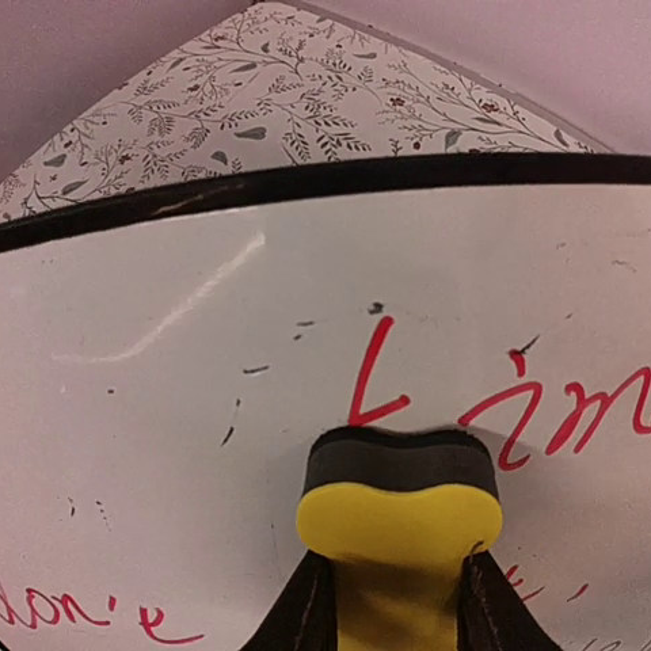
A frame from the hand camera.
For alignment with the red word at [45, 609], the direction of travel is left.
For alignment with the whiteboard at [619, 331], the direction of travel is right.
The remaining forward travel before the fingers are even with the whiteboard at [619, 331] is 0.020 m.
